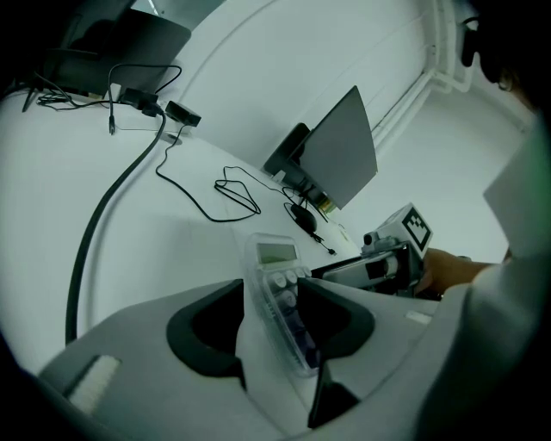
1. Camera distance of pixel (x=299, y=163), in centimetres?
43.2
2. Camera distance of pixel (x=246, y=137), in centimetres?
47.5
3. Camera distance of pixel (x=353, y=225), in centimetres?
103.1
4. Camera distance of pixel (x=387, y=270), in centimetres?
11.8
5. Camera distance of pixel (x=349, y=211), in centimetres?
105.9
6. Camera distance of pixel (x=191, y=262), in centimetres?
10.5
